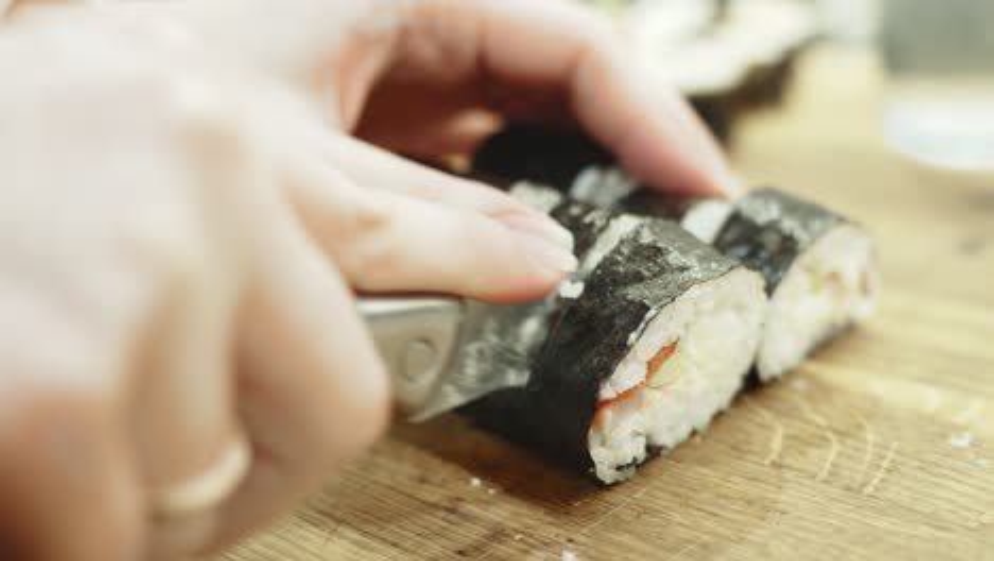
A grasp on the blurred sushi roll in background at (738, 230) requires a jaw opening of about 3.7 cm.
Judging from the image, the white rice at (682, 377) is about 4.9 cm long.
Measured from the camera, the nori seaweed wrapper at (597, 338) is 34.6 cm away.
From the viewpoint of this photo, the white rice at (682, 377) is 36.1 cm away.
